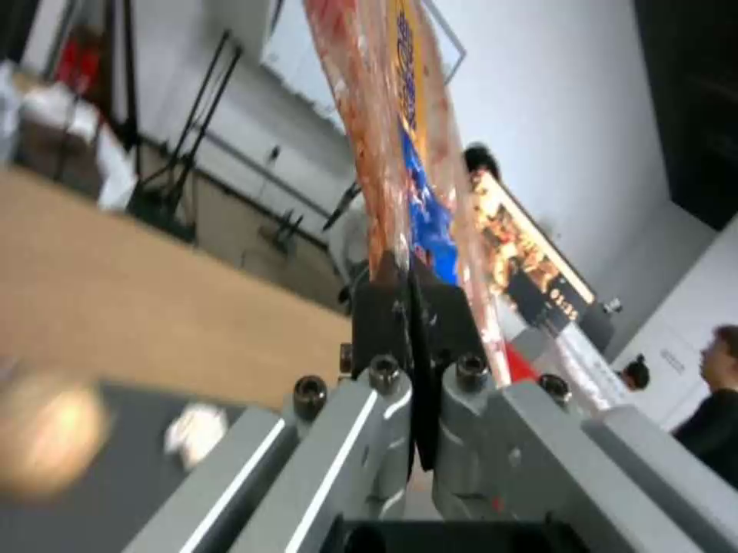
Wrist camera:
Query: Which is more close to camera, pixel [489, 228] or pixel [61, 530]? Tell me briefly.
Result: Looks like pixel [61, 530].
Query: From the camera, how far is pixel [120, 509]? Tell me briefly.
Result: Somewhere near 32.2 centimeters.
Query: In the actual world, pixel [177, 70] is how far from pixel [295, 157]? Tell me briefly.
Result: Estimated: 97.7 centimeters.
Query: what depth is pixel [177, 70] at
Tell me briefly.
Result: The depth is 253.2 centimeters.
Query: closer to camera: pixel [236, 396] or pixel [295, 157]? Tell me briefly.
Result: The nearer one is pixel [236, 396].
Query: In this picture, how far from the camera is pixel [96, 394]? Tell me briefly.
Result: Roughly 37.6 centimeters from the viewpoint.
